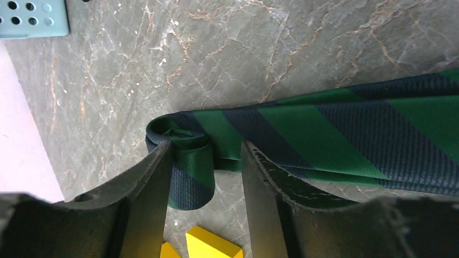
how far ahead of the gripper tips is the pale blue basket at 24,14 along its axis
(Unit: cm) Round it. 18 cm
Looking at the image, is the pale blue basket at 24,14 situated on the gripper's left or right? Left
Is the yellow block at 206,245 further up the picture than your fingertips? No
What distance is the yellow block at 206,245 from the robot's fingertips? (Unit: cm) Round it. 10 cm
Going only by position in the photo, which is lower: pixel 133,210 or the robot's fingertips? Pixel 133,210
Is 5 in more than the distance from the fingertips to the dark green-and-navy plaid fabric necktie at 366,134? Yes
